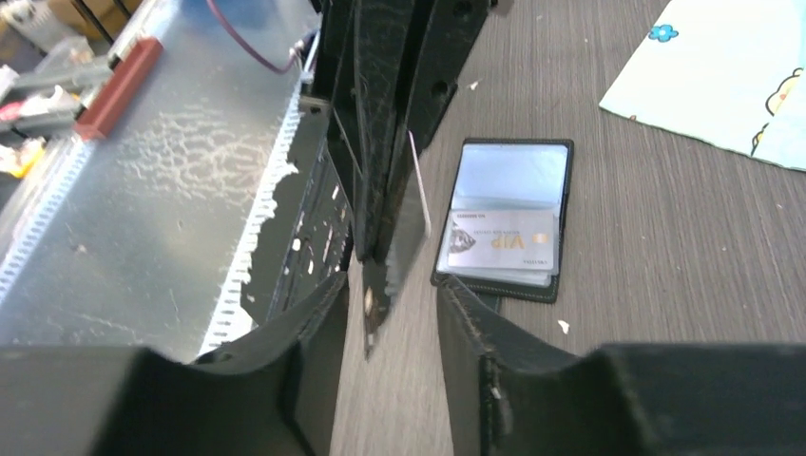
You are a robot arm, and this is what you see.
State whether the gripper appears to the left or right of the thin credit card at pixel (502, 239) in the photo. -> left
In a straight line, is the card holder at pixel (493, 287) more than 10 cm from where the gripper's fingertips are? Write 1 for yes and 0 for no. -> 1
